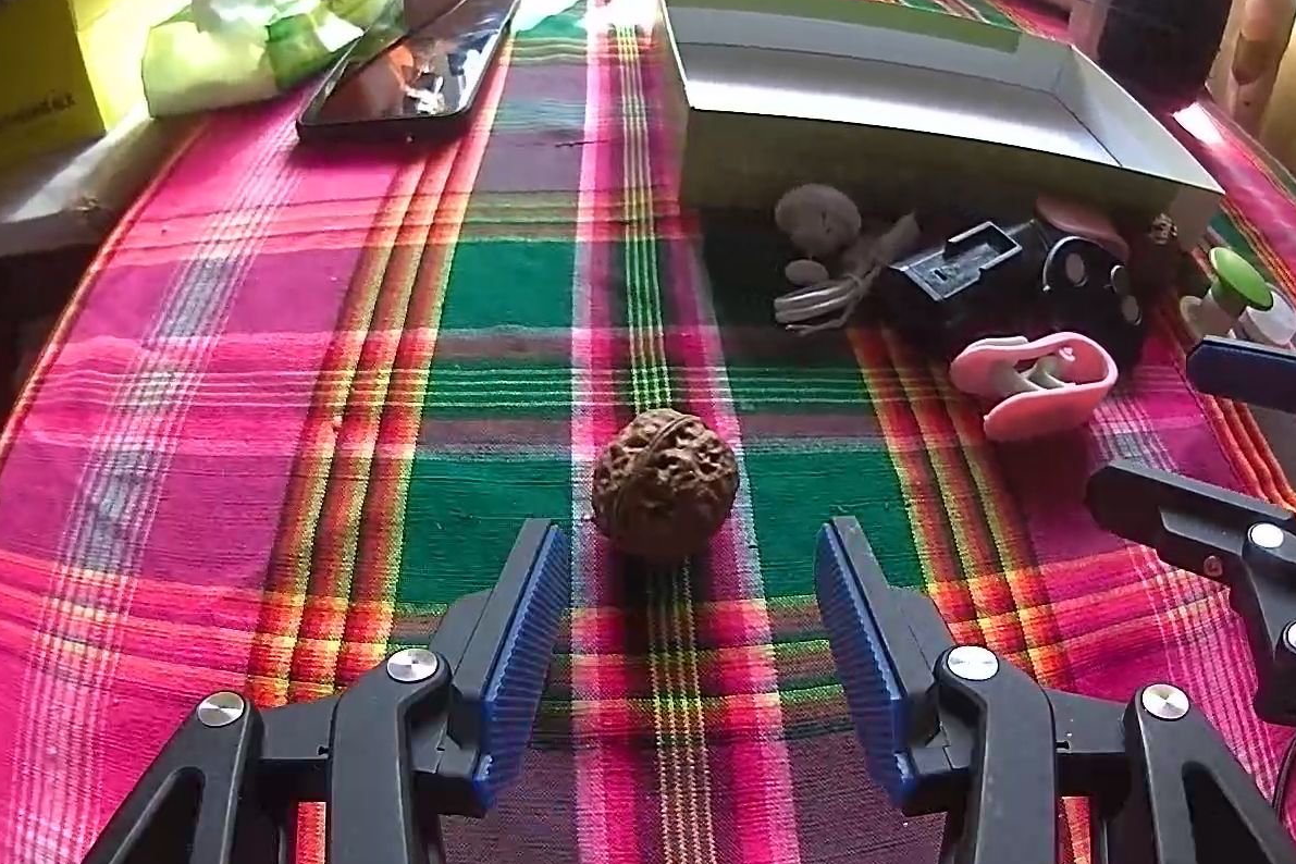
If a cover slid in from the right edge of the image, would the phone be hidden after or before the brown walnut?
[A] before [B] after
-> B
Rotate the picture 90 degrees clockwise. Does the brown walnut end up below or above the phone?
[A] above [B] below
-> B
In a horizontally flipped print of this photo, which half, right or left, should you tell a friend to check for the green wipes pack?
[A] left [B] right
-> B
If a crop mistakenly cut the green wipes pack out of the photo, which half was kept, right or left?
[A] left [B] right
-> B
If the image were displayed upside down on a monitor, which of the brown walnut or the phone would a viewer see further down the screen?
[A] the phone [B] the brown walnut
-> A
